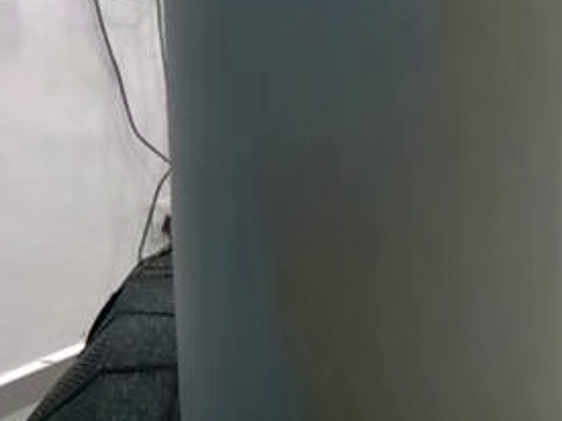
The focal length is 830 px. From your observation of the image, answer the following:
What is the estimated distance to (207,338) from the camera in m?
0.062

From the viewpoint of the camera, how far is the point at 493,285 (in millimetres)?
56

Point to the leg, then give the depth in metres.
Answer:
[444,88], 0.052 metres

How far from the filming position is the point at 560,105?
5.3cm

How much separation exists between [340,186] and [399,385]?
0.015 metres

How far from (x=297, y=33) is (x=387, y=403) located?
26mm

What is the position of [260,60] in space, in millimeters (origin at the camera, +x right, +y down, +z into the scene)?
(-1, -10, 54)

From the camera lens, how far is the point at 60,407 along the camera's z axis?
7.1cm

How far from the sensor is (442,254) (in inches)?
2.18

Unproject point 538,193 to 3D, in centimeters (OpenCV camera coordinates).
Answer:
(1.7, -0.1, 5.5)

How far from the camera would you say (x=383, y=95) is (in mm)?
52

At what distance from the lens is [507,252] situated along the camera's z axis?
0.182 feet

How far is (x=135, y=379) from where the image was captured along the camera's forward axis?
73 mm
